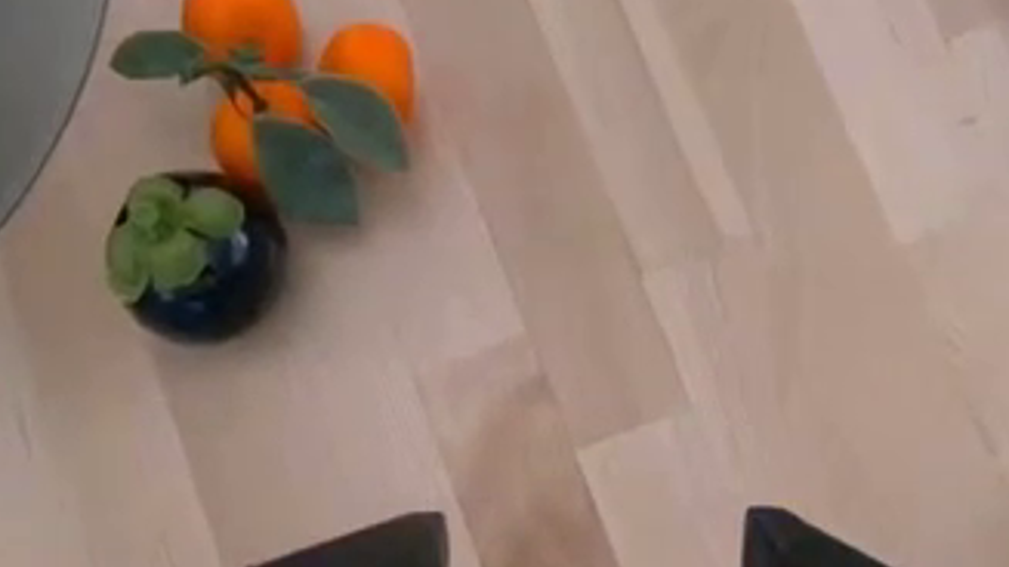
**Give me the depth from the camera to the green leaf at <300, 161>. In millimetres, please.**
Around 357 millimetres.

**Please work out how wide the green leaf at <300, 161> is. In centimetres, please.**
It measures about 3.1 centimetres.

